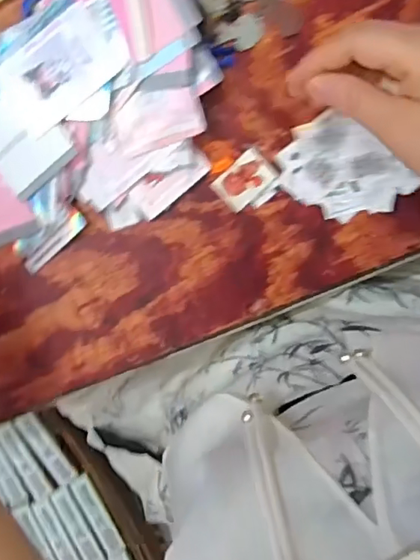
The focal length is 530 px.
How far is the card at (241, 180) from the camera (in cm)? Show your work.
Edges: (226, 205), (271, 163)
Real span ≈ 4.8 cm
Span in the image = √((271 − 226)² + (205 − 163)²) = 62 px
Depth = focal length × real span ÷ span in the image = 530 × 4.8 ÷ 62 = 41.0 cm
